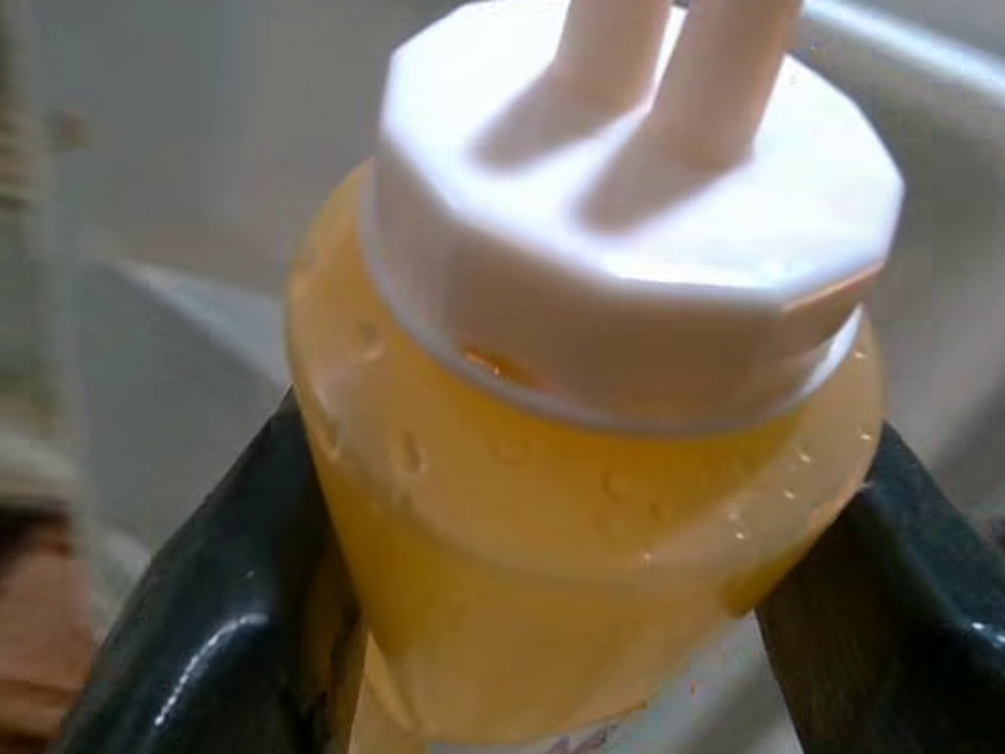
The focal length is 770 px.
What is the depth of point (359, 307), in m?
0.062
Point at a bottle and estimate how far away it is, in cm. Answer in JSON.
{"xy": [541, 514], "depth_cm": 5.6}
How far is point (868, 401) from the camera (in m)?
0.067
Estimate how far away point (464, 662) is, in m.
0.071
